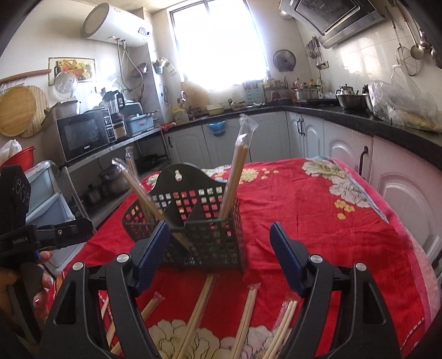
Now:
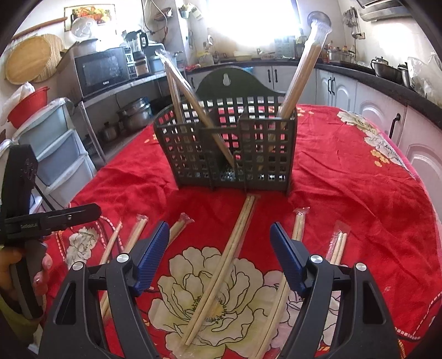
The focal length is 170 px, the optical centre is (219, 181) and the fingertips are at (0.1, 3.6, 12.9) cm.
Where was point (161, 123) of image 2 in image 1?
[129, 220]
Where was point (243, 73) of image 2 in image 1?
[192, 168]
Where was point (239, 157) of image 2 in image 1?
[195, 247]
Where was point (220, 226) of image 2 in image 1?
[185, 303]
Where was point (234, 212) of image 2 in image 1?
[196, 291]
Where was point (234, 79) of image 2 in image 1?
[184, 174]
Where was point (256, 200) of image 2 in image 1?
[215, 279]
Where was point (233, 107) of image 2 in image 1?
[188, 199]
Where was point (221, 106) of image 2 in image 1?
[177, 199]
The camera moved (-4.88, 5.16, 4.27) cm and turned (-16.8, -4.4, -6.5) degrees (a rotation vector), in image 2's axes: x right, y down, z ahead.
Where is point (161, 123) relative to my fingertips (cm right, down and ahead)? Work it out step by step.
In image 1: (129, 220)
Lens distortion: too large to triangulate
Depth by eye ≈ 21.7 cm
Right of the camera ≈ -8.1 cm
Down from the camera ≈ -8.0 cm
From the fingertips = (right, down, depth) - fingertips = (-8.1, -8.0, 21.7) - (0.1, 3.6, 12.9) = (-8.2, -11.6, 8.8) cm
Between the fingers? no
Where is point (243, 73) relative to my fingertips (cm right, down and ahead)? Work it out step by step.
In image 1: (192, 168)
Lens distortion: too large to triangulate
Depth by eye ≈ 19.5 cm
Right of the camera ≈ 3.3 cm
Down from the camera ≈ -14.6 cm
From the fingertips = (right, down, depth) - fingertips = (3.3, -14.6, 19.5) - (0.1, 3.6, 12.9) = (3.2, -18.2, 6.6) cm
Between the fingers? no
